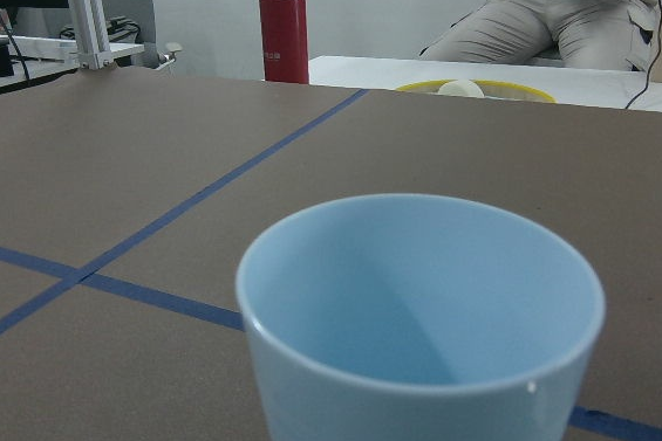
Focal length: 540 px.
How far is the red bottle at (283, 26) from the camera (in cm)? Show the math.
Physical span ≈ 6.3 cm
Edges: (260, 28), (306, 26)
Apparent span = √((306 - 260)² + (28 - 26)²) = 46 px
Distance = focal length · physical span / apparent span = 540 · 6.3 / 46 = 74.0 cm
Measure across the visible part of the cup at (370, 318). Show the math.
Physical span ≈ 7.0 cm
Edges: (241, 318), (604, 318)
Apparent span = 604 - 241 = 363 px
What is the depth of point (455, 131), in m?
0.471
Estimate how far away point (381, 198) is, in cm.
15.0
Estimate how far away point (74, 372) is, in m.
0.215
